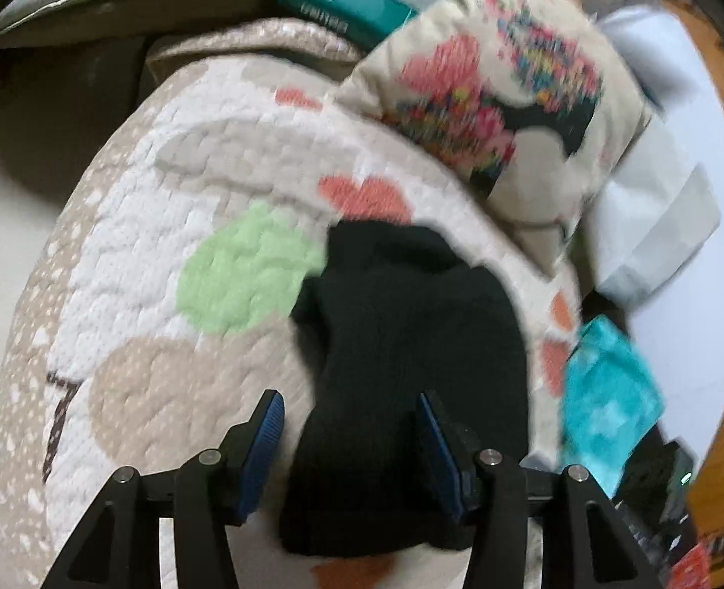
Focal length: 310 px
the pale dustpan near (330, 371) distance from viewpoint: no pale dustpan in view
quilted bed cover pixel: (151, 258)
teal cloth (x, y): (608, 394)
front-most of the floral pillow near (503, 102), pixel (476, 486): pixel (476, 486)
